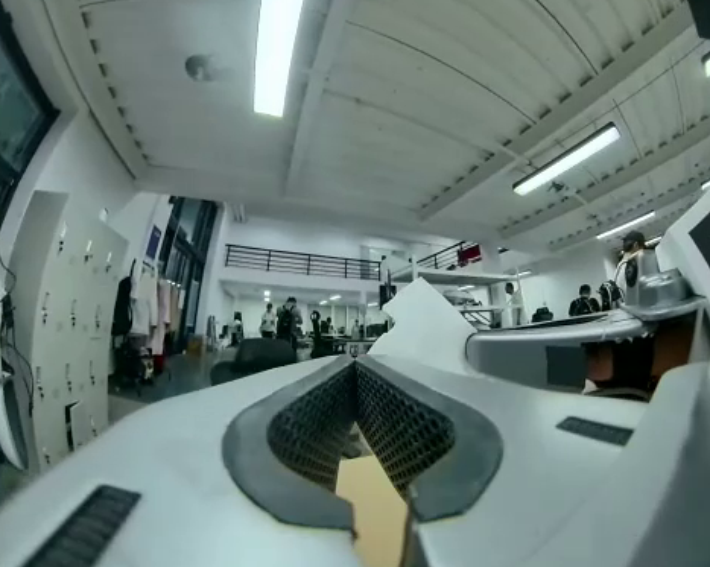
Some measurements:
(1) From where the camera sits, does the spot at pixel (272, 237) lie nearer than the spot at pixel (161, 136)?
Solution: no
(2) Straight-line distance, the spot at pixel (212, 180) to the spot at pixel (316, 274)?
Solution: 3.88 m
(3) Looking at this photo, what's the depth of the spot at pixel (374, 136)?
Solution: 1.72 m
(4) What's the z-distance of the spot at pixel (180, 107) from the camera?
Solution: 1.23 m
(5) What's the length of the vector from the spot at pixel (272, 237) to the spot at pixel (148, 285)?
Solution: 3.73 m
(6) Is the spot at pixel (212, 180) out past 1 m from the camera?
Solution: yes
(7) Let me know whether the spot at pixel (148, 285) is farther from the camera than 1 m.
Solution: yes
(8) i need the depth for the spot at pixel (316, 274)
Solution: 5.87 m
